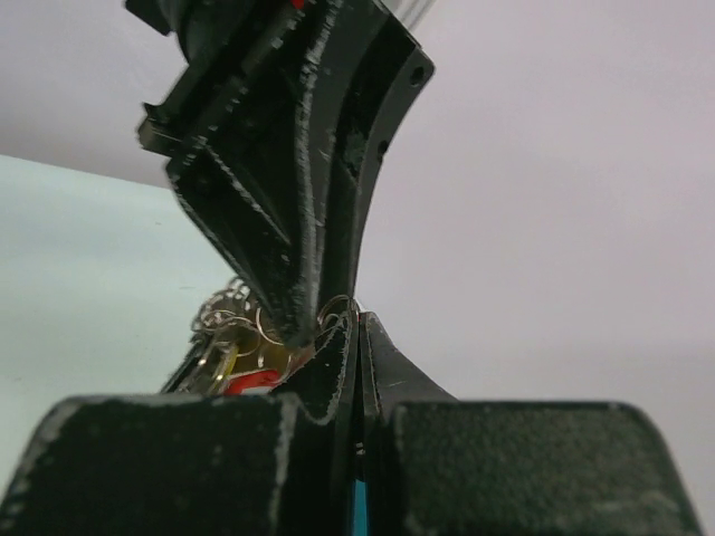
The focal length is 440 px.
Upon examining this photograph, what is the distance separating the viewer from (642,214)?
0.626 metres

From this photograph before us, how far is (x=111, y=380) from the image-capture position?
0.425 m

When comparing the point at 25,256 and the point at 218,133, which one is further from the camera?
the point at 25,256

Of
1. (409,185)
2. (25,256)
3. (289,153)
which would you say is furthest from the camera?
(409,185)

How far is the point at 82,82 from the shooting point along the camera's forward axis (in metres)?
0.603

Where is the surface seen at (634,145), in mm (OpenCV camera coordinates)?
(399, -185, 635)

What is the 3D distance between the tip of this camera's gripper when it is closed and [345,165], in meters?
0.064

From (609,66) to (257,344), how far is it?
71.7 centimetres

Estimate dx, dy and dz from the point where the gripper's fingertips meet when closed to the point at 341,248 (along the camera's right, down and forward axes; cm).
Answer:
(-0.7, -2.6, 2.0)

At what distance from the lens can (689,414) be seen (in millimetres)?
590

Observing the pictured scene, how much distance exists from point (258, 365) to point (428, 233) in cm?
66.2

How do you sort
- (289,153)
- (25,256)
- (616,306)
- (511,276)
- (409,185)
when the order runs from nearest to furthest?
1. (289,153)
2. (25,256)
3. (616,306)
4. (511,276)
5. (409,185)

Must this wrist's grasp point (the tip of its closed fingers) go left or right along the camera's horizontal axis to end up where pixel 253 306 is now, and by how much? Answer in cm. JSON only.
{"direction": "left", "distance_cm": 4.5}

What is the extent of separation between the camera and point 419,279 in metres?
0.826

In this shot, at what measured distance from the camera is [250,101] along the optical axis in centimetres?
15.9

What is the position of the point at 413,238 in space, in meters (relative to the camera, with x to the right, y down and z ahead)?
(0.098, -0.063, 0.835)

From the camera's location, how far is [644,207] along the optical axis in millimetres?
626

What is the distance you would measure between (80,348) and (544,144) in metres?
0.699

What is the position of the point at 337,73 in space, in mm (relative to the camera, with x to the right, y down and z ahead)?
(-9, -71, 156)

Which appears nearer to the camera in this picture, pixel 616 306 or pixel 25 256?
pixel 25 256

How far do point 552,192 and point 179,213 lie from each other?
23.97 inches

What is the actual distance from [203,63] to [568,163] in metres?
0.658

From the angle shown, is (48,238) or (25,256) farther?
(48,238)

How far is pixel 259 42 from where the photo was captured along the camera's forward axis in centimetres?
14.9

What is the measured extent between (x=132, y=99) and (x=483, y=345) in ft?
2.255

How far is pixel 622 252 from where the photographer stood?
640 mm

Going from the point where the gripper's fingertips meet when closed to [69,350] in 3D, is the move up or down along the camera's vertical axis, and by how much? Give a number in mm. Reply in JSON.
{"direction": "down", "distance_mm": 60}
